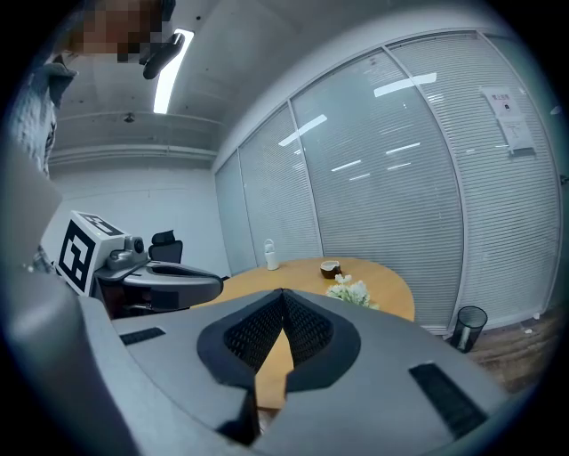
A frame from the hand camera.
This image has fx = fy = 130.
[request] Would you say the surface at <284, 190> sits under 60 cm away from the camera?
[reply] no
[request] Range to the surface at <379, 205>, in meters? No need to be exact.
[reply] From the lens, the surface at <379, 205> is about 0.81 m away.
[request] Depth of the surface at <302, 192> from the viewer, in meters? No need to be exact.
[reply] The range from the camera to the surface at <302, 192> is 1.22 m.
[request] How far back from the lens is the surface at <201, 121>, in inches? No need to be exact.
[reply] The estimated depth of the surface at <201, 121> from the camera is 85 in.
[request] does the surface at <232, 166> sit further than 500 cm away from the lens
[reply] no
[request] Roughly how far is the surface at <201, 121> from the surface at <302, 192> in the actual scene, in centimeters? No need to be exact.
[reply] Measured in 3D, the distance from the surface at <201, 121> to the surface at <302, 192> is 288 cm.
